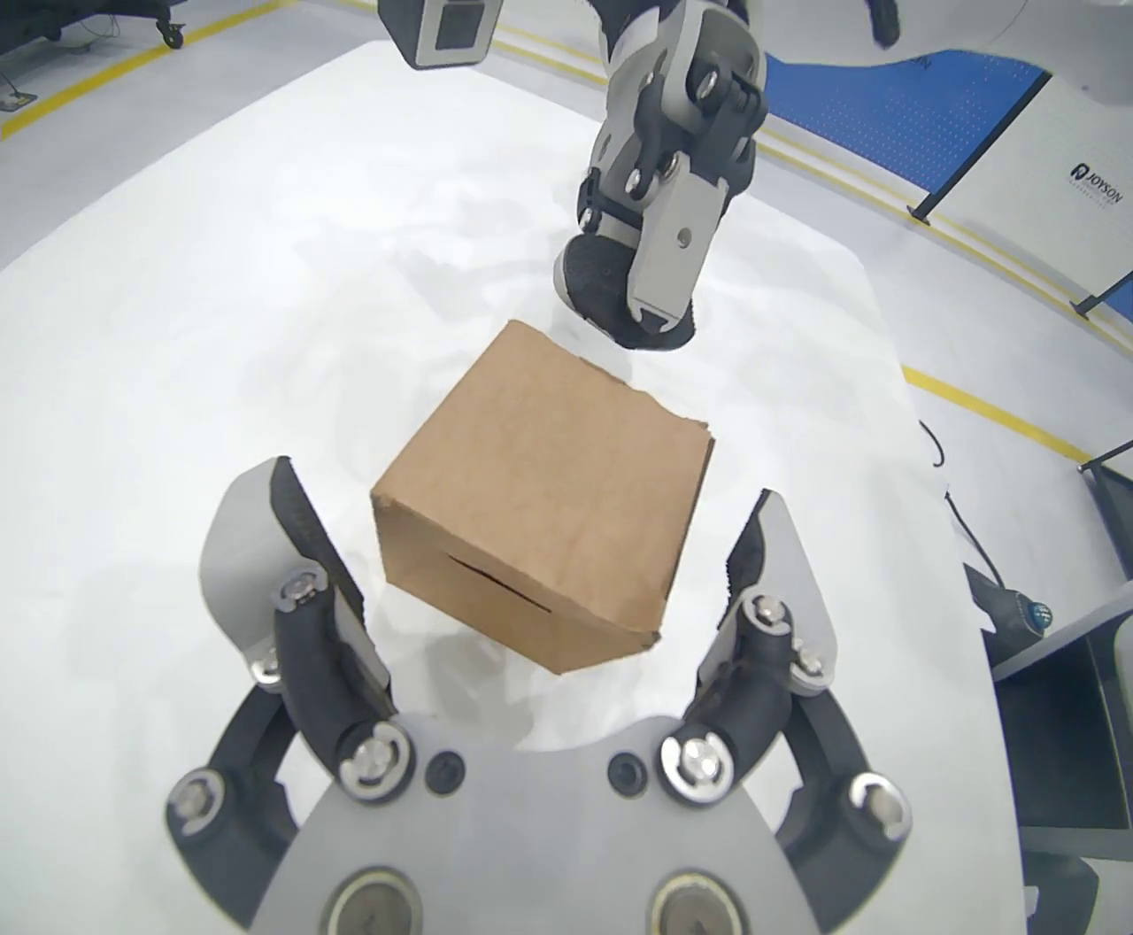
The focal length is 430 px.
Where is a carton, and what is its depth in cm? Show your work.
Location: (568, 460)
Edges: (418, 431), (674, 573)
Span in the image = √((674 − 418)² + (573 − 431)²) = 293 px
Real span ≈ 8.0 cm
Distance = focal length × real span / span in the image = 430 × 8.0 / 293 = 11.7 cm
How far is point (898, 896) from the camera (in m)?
0.160
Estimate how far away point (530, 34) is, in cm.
221.9
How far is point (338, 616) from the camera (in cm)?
7.9
